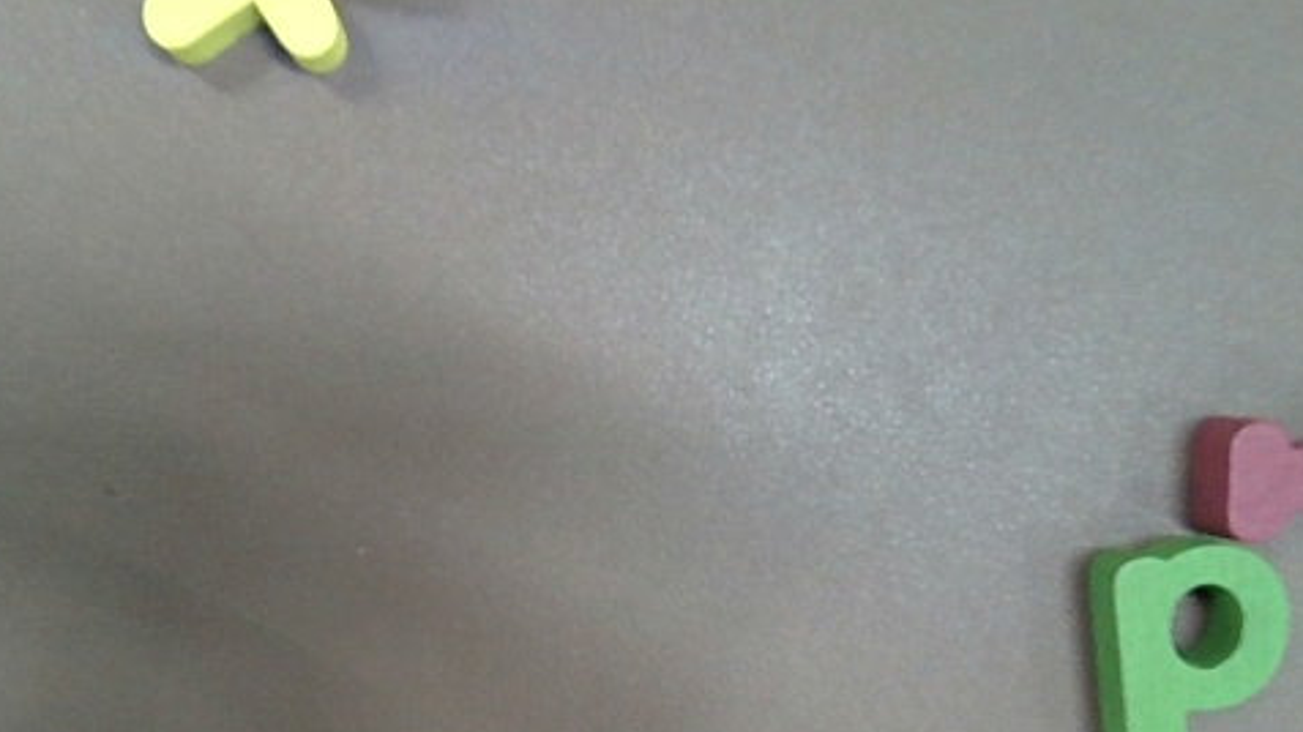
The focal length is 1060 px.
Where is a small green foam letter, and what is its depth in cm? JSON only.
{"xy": [1156, 681], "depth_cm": 14.6}
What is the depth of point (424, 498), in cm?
14.7
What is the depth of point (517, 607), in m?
0.149
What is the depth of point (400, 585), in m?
0.149
